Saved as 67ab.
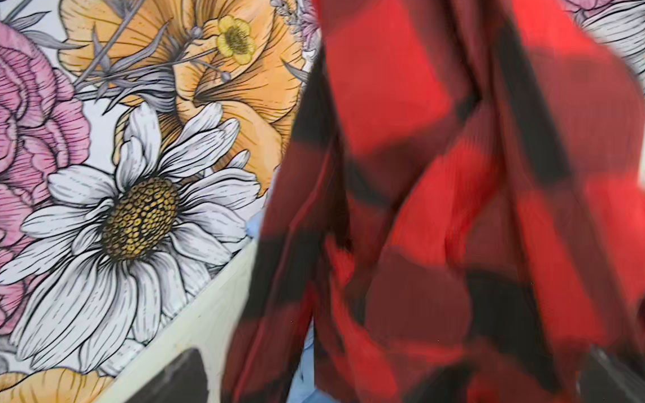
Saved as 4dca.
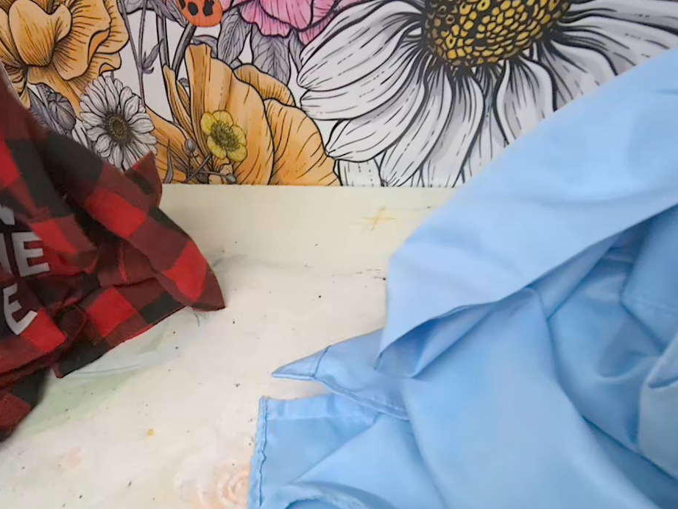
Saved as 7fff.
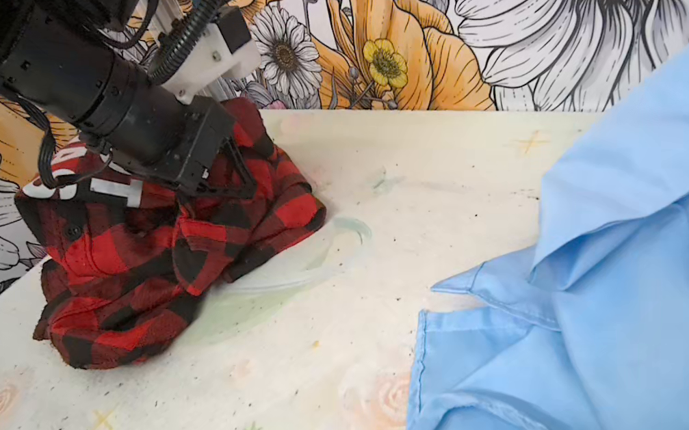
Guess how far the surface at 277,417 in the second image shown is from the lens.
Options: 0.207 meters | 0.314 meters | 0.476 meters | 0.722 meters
0.314 meters

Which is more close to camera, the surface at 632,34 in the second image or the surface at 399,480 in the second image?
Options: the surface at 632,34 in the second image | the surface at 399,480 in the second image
the surface at 399,480 in the second image

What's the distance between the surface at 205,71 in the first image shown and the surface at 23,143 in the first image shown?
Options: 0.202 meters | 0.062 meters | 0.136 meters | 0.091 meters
0.202 meters

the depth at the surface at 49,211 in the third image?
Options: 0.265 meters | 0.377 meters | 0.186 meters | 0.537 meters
0.377 meters

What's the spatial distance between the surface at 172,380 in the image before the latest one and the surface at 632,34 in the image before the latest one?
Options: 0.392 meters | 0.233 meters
0.392 meters

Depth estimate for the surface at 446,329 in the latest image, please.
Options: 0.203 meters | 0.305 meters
0.305 meters

